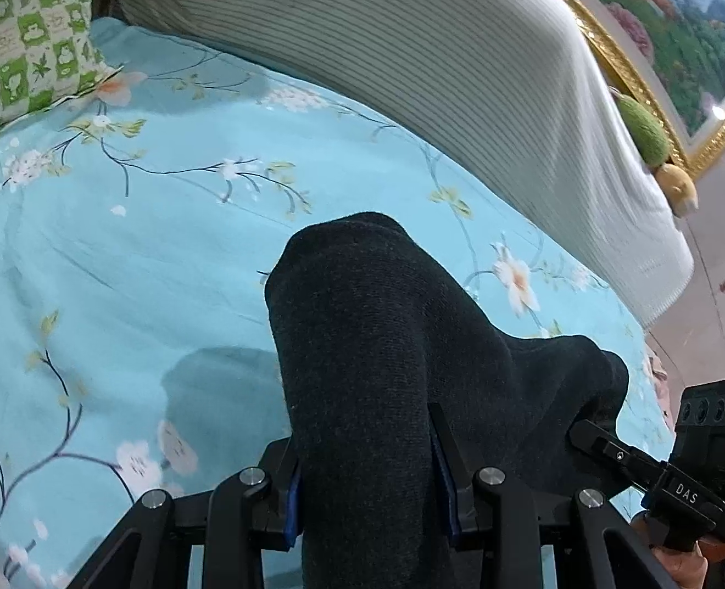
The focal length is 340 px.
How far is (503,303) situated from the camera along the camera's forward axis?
359 millimetres

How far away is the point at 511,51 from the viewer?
33.3 centimetres

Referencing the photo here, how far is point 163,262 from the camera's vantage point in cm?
18.3

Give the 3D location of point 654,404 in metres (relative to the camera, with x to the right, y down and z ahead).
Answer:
(0.657, 0.228, 0.516)

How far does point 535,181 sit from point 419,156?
0.218 m

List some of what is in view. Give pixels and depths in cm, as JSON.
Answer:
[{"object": "bed", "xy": [103, 297], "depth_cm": 14.9}, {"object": "headboard", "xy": [488, 83], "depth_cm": 37.3}]

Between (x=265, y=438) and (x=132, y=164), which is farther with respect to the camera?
(x=132, y=164)

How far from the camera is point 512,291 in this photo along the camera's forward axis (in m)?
0.381

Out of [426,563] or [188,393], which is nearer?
[426,563]

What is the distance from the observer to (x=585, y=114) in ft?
1.291

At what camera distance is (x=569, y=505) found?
56mm

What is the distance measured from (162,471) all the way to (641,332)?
1013 millimetres

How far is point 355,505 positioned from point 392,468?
1.2 cm

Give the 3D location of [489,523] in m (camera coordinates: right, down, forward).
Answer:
(0.026, 0.046, 0.053)

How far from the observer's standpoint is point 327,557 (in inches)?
2.40

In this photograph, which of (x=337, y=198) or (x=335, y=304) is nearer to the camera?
(x=335, y=304)

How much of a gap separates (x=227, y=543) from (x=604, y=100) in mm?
671

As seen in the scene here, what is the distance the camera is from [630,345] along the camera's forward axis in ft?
1.851
